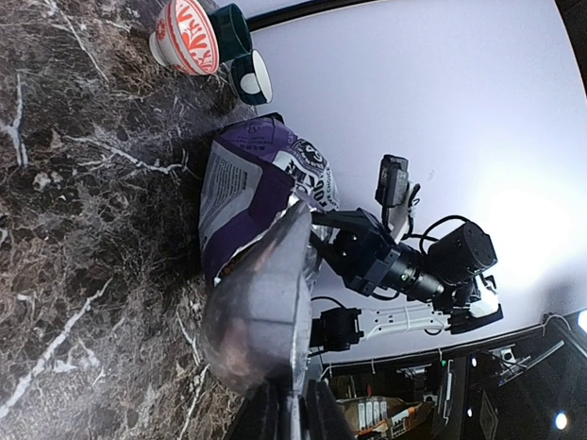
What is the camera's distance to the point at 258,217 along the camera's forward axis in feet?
0.98

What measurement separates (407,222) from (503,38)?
0.75 metres

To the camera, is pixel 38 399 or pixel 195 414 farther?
pixel 195 414

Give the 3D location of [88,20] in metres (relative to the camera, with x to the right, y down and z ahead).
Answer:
(-0.197, -0.194, 0.228)

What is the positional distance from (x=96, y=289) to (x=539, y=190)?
3.199 feet

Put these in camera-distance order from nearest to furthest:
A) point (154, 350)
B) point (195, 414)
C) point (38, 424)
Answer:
point (38, 424) → point (154, 350) → point (195, 414)

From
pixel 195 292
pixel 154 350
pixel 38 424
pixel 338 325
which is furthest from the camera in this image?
pixel 338 325

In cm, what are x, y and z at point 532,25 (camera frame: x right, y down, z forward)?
(68.6, -55.5, 63.2)

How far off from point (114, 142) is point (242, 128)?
0.659 feet

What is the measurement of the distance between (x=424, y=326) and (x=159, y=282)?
0.51m

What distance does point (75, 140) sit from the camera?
21.5 cm

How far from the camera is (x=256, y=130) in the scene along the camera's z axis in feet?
1.40

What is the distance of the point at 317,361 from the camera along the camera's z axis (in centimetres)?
85.5

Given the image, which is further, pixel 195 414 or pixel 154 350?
pixel 195 414

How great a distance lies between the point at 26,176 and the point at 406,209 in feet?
1.14

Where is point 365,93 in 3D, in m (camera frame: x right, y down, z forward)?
(0.184, -0.320, 0.769)

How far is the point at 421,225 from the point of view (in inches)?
31.35

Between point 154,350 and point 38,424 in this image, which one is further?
point 154,350

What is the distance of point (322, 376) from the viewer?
34.58 inches

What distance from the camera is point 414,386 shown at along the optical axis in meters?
0.86

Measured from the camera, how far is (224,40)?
41.2cm

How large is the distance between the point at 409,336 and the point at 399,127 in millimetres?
570

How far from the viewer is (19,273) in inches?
5.95
